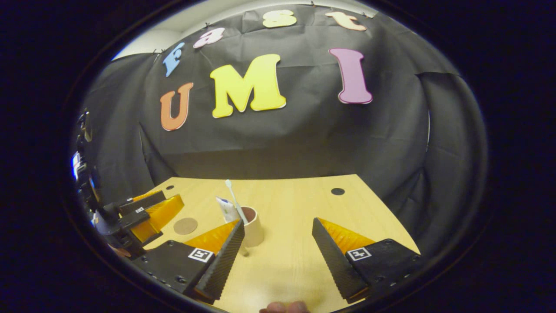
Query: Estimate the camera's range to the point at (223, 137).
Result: 23.6 inches
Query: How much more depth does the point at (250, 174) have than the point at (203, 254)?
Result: 22.9 inches
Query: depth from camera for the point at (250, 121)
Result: 22.5 inches
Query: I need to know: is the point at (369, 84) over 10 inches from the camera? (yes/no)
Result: yes
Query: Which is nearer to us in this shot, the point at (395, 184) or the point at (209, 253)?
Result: the point at (209, 253)
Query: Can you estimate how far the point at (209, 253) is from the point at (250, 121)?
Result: 22.6 inches
